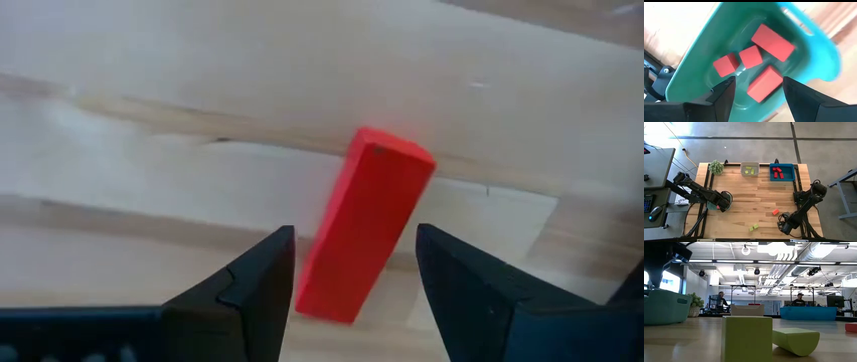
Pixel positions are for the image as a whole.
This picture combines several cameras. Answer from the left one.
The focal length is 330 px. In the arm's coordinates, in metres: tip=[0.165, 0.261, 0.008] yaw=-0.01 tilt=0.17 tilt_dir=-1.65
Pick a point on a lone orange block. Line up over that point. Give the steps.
Lone orange block: pixel (364, 223)
Going straight down, the gripper lands at: (358, 226)
Error right in the picture ≈ 0.002 m
Error up in the picture ≈ 0.001 m
Picture right, in the arm's axes = (cos(yaw), sin(yaw)) = (cos(-0.01), sin(-0.01)) = (1.000, -0.010)
Picture up, in the arm's axes = (-sin(yaw), cos(yaw)) = (0.010, 1.000)
Move = error right * picture right + error up * picture up = 0.002 * (1.000, -0.010) + 0.001 * (0.010, 1.000) = (0.002, 0.001) m
New position = tip + move = (0.165, 0.261) + (0.002, 0.001) = (0.167, 0.262) m
Length of the move = sqrt(0.002^2 + 0.001^2) = 0.002 m
Lined up already (within 0.02 m)? 0.002 < 0.02, so yes
